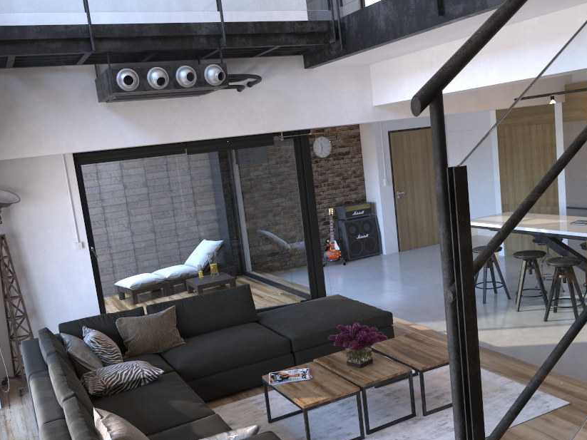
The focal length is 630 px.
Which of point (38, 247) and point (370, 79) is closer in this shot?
point (38, 247)

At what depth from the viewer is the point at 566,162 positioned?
120 centimetres

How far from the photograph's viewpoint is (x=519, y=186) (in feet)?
3.77

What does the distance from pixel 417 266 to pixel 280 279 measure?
3151 millimetres

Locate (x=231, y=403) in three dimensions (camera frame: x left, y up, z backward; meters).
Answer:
(0.48, -1.41, -4.84)

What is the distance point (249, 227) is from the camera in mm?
7349

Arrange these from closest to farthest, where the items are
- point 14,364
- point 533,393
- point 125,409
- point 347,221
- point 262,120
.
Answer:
point 533,393
point 125,409
point 14,364
point 262,120
point 347,221

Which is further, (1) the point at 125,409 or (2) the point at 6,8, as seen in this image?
(2) the point at 6,8

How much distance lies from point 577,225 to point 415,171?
399 inches

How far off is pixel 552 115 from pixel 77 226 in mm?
5641

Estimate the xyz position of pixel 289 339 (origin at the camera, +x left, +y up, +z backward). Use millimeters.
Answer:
(29, -994, -5211)

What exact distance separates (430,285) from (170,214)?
365 centimetres

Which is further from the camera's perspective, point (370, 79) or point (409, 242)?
point (409, 242)

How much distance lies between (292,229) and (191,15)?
2.57 m

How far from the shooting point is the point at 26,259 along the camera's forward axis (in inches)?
237

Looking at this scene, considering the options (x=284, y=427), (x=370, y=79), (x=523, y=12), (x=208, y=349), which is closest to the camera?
(x=284, y=427)

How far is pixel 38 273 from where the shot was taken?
6.06 meters

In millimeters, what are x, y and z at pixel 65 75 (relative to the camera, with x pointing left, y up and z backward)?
(2001, 1268, -5699)

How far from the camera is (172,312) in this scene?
5.40 m

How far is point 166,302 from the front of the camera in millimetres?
5517

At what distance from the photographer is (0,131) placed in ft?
18.1

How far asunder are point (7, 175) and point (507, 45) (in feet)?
14.9

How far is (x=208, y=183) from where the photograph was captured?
7.23 m
